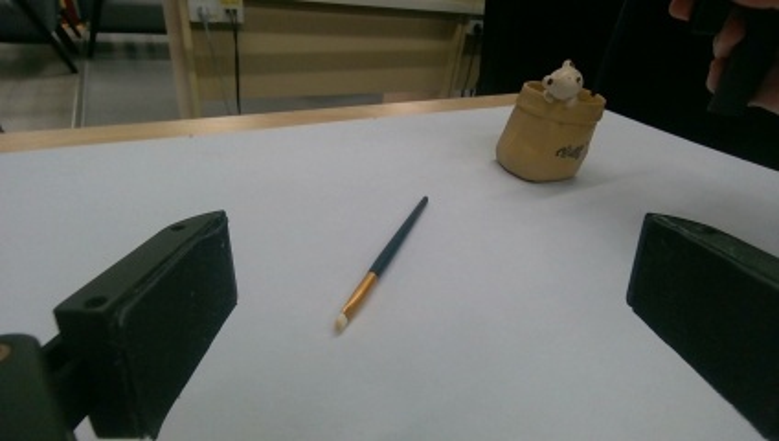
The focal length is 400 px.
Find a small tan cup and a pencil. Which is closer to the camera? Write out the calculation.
Small tan cup: at (550, 127), depth ≈ 34.7 cm
Pencil: at (383, 261), depth ≈ 24.0 cm
Depths: 24.0 < 34.7
Closer to the camera: pencil
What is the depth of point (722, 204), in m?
0.383
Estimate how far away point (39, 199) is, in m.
0.259
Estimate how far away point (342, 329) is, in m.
0.201
